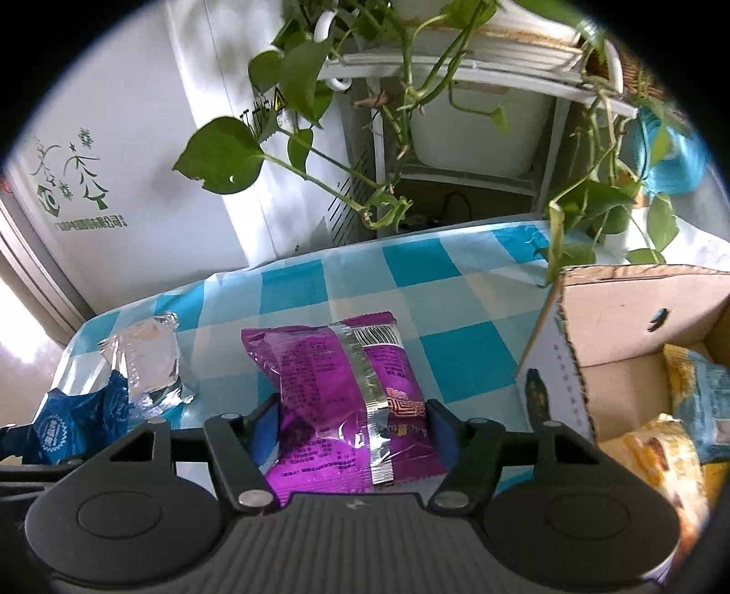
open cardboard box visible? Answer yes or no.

Yes.

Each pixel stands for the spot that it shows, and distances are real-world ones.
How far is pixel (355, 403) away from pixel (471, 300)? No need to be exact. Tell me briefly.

Pixel (355, 403) and pixel (471, 300) sit about 160 mm from each other.

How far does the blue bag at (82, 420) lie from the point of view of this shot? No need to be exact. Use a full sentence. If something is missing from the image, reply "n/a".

The blue bag at (82, 420) is at a depth of 122 mm.

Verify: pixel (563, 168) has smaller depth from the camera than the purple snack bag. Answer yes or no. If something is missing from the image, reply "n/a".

No.

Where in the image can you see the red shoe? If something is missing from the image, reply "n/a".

n/a

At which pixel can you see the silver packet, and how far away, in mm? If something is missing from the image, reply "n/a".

(146, 360), 201 mm

